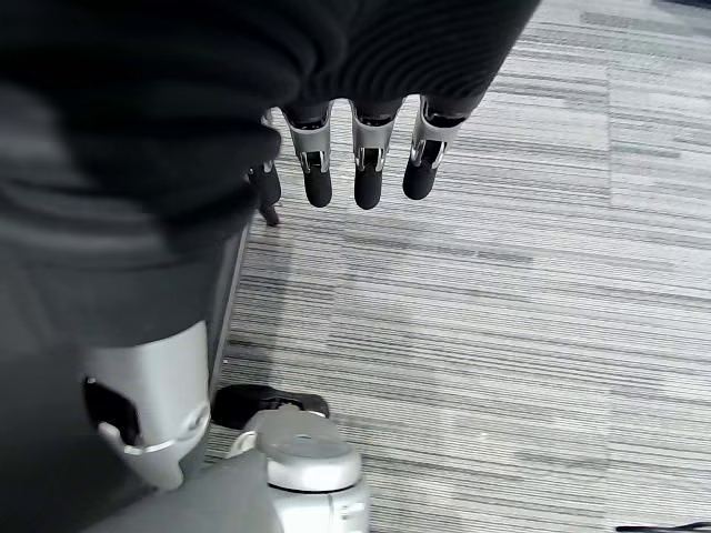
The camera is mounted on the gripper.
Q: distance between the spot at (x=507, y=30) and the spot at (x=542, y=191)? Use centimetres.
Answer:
Roughly 62.7 cm.
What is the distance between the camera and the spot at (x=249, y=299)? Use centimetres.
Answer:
Roughly 59.4 cm.
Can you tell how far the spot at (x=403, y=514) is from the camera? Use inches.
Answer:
Roughly 20.6 in.
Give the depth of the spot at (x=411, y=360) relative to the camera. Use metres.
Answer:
Roughly 0.563 m.
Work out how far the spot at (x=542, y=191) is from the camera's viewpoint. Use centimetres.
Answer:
Roughly 60.6 cm.
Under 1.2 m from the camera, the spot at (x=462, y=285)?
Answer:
Yes.
